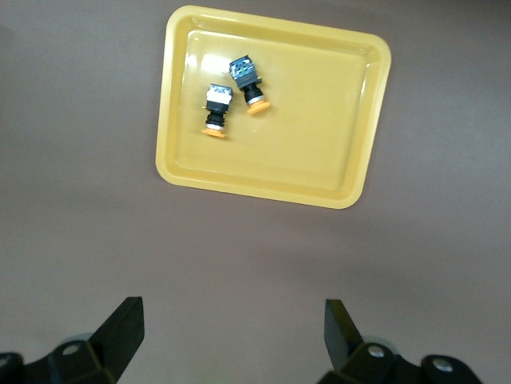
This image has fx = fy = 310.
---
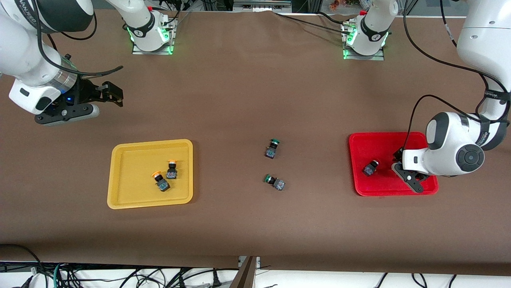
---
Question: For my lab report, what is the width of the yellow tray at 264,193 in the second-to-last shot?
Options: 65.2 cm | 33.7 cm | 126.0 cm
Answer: 33.7 cm

